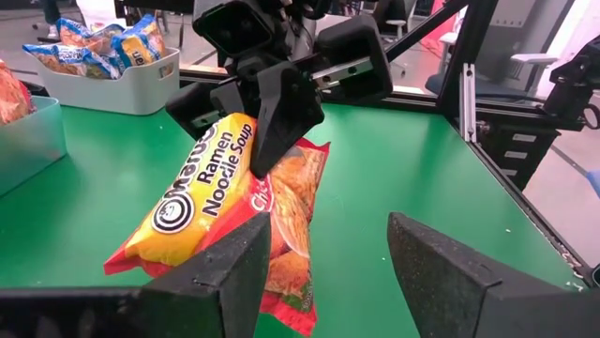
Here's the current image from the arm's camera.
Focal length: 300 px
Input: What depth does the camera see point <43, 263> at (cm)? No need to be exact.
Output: 24
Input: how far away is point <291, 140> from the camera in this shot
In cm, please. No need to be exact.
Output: 21
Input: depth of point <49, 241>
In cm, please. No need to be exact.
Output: 26
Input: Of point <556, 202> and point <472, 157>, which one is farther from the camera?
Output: point <556, 202>
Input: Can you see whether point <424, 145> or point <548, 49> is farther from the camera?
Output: point <548, 49>
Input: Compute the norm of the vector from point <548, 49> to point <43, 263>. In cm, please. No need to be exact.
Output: 241
